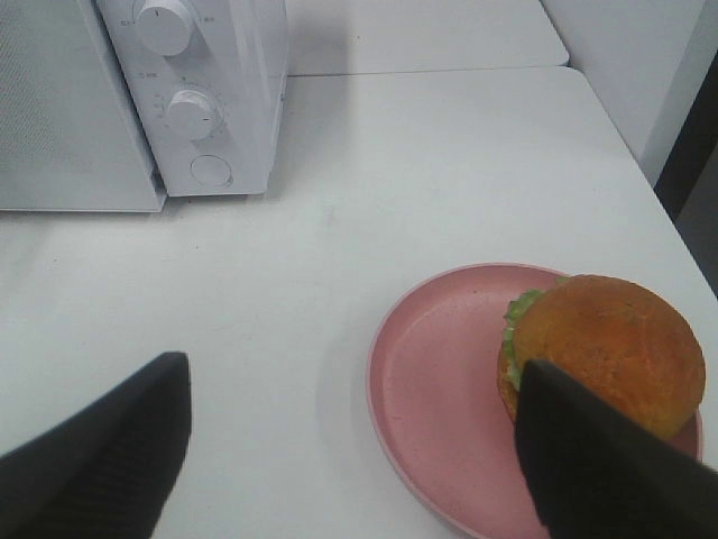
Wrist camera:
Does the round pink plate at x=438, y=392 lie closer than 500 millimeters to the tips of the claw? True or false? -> true
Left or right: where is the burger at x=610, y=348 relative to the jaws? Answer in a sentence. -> In this image, the burger at x=610, y=348 sits on the gripper's right.
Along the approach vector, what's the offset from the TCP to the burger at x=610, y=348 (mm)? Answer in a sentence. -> The forward distance from the fingertips along the gripper's axis to the burger at x=610, y=348 is 158 millimeters.
